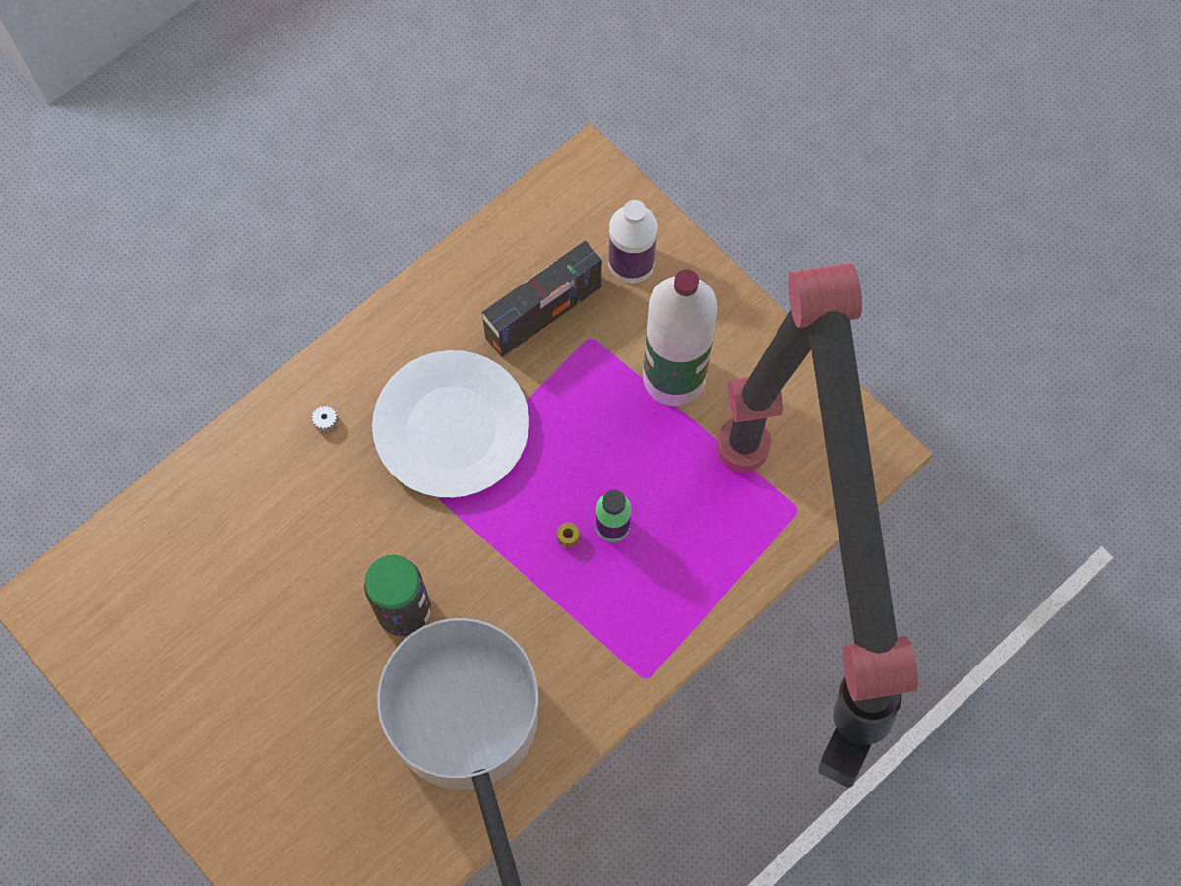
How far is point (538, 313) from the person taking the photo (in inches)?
91.60

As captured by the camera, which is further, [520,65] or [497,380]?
[520,65]

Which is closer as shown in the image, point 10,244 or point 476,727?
point 476,727

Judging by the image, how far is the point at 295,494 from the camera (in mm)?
2299

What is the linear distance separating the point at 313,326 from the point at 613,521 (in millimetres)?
1042

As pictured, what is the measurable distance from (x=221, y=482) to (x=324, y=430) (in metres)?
0.156

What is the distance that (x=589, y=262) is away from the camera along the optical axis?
2320 millimetres

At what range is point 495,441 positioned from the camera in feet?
7.612

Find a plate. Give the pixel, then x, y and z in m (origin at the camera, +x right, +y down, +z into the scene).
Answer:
(451, 423), at (-0.193, -0.027, 2.330)

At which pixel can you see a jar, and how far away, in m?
(398, 595), 2.098 m

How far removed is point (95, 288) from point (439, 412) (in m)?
1.031

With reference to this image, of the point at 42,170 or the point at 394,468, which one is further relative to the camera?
the point at 42,170

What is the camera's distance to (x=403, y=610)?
2111 mm

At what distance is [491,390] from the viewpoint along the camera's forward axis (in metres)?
2.341

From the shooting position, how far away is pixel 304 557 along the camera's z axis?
226.8 cm

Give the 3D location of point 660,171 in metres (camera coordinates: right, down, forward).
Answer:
(0.131, -0.507, 3.149)

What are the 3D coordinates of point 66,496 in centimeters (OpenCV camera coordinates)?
(-91.0, 9.3, 292.8)

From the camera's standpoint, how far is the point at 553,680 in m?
2.212

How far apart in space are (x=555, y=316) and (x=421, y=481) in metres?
0.306
